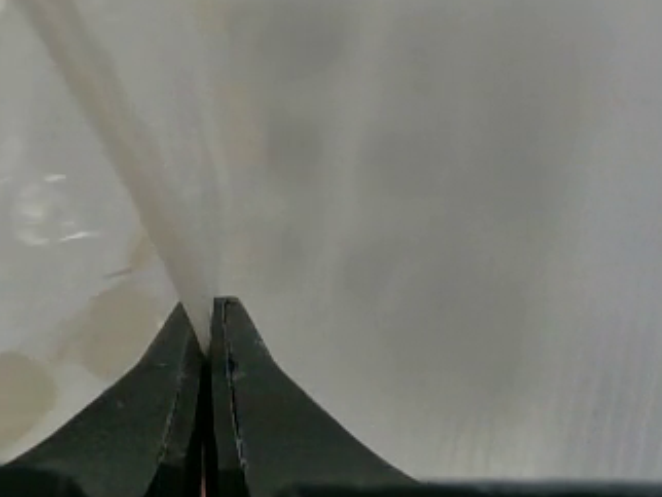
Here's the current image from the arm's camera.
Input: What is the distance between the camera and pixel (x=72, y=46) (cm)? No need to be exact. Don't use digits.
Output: thirty-eight centimetres
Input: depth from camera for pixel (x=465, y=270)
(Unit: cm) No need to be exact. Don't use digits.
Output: thirty centimetres
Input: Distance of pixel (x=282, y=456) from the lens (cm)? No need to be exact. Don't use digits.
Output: eight centimetres
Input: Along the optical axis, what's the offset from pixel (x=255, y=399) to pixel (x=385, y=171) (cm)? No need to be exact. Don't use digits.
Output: twenty-two centimetres
